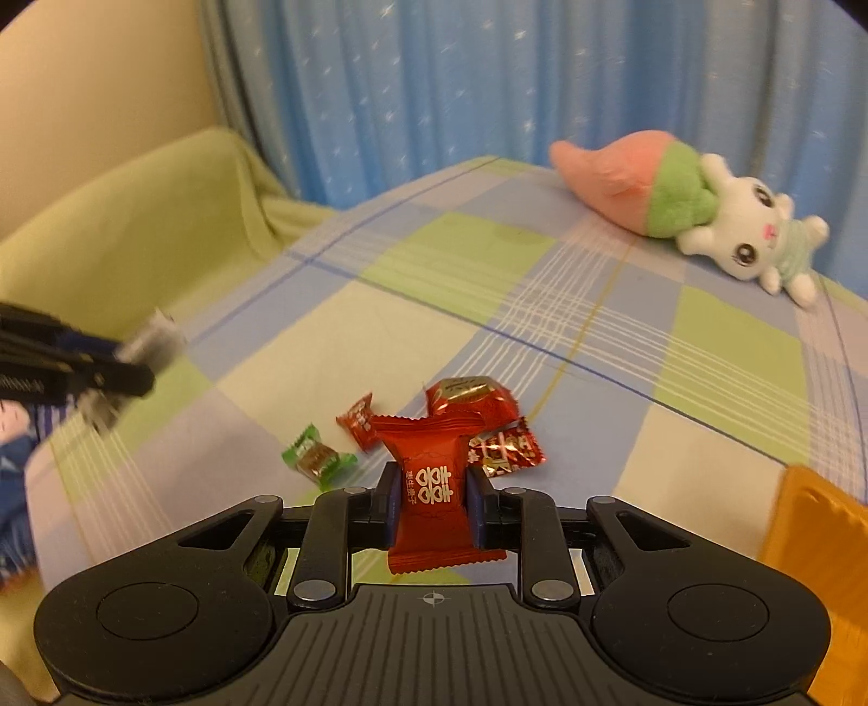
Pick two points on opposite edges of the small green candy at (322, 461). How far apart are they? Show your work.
Real size ≈ 3.8 cm
Opposite edges: (294, 440), (343, 476)
Size in the image = √((343 − 294)² + (476 − 440)²) = 61 px
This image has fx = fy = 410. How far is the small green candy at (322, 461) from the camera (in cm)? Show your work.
Depth = focal length × real size / size in the image = 410 × 3.8 / 61 = 25.5 cm
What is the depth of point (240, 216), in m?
1.108
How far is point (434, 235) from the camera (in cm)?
44.8
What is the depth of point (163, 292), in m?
1.011
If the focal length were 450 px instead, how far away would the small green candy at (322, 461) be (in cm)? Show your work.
Depth = focal length × real size / size in the image = 450 × 3.8 / 61 = 28.0 cm
